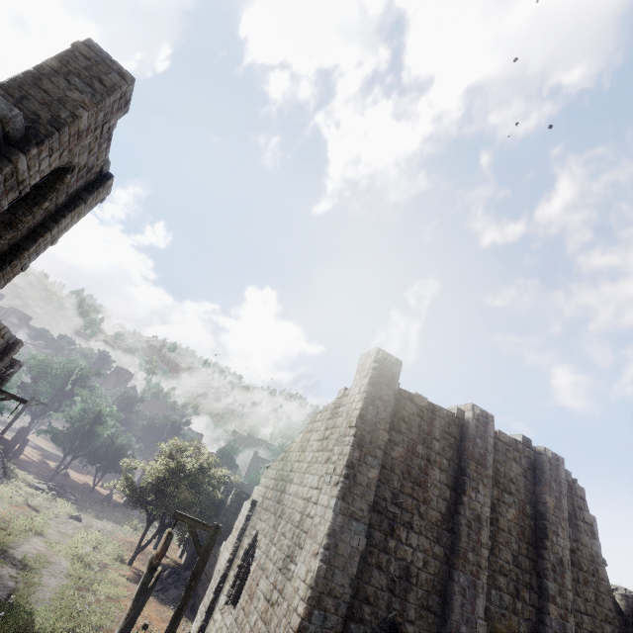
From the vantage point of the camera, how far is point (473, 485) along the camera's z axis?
12.1 m

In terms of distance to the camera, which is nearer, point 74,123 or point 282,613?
point 74,123

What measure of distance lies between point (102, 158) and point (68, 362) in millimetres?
46812

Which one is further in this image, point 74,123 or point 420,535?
point 420,535

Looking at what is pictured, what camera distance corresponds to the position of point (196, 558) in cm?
2294

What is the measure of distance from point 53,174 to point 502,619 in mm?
21055

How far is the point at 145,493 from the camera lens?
827 inches

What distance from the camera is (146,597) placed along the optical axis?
11.5m

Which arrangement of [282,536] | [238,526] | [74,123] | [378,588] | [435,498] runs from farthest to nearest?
[238,526], [282,536], [435,498], [378,588], [74,123]

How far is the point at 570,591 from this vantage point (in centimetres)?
1208

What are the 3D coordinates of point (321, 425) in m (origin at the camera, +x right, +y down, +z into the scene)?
(0.25, 5.11, 14.79)

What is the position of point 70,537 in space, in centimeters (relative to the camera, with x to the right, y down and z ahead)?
(-1597, 1436, 2056)

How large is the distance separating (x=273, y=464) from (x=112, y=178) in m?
16.1

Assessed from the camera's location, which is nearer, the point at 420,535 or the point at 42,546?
the point at 420,535

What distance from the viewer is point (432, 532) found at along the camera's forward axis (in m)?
11.2

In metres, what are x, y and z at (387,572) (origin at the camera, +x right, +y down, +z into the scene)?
(2.27, 8.20, 10.16)

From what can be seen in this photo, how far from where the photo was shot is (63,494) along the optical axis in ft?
98.1

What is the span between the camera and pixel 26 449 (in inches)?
1715

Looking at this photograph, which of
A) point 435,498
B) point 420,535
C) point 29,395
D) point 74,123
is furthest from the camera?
point 29,395

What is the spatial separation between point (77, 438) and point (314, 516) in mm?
37378

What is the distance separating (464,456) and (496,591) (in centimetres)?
449

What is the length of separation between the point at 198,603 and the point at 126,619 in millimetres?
8188

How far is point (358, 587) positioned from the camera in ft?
31.7
